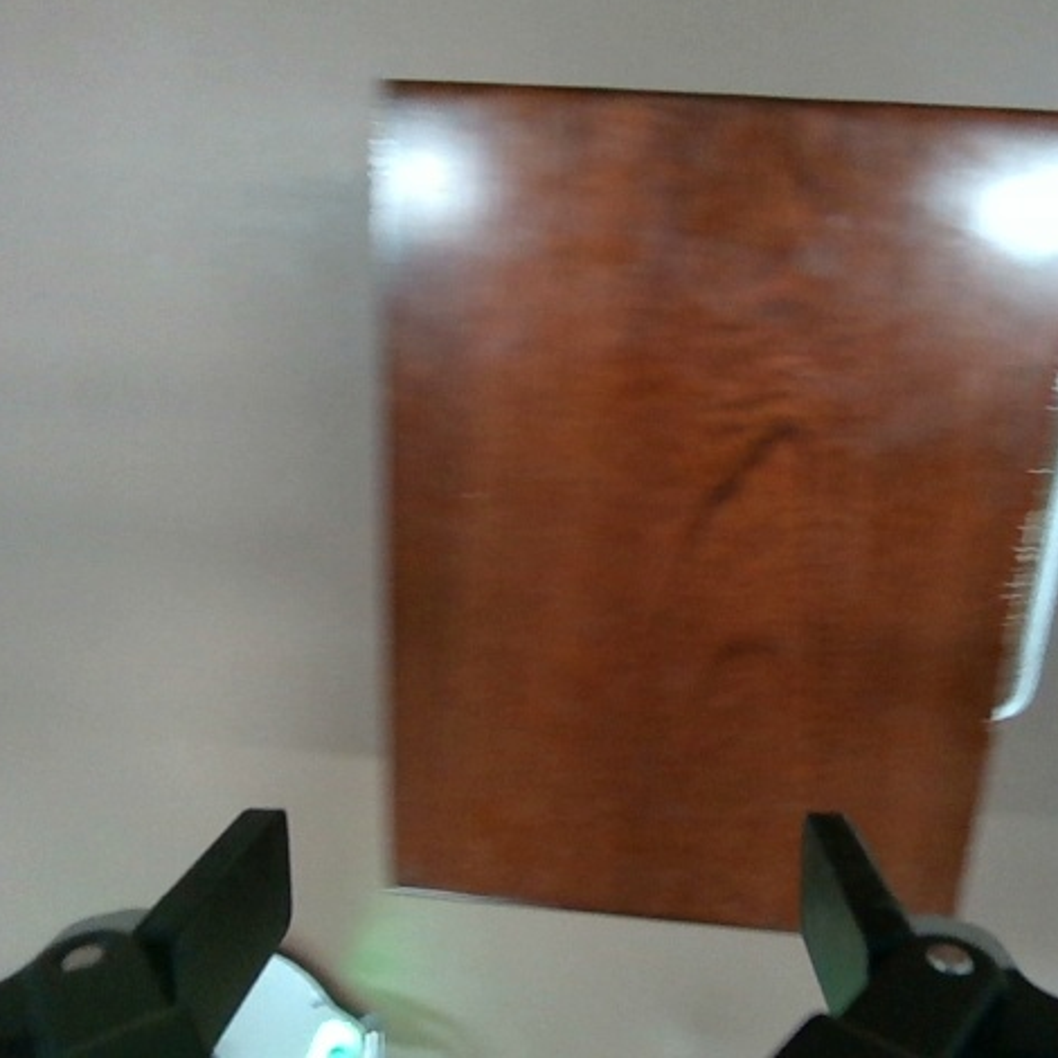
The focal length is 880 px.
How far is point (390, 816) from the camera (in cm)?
39.5
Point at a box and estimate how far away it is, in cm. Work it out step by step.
Location: (703, 496)
Opposite edges: (705, 922), (746, 99)
Apparent size = √((746 − 705)² + (922 − 99)²) = 824 px
Physical size ≈ 33.8 cm
Distance = focal length × physical size / apparent size = 880 × 33.8 / 824 = 36.1 cm
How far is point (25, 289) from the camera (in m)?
0.558
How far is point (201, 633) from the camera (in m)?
0.612
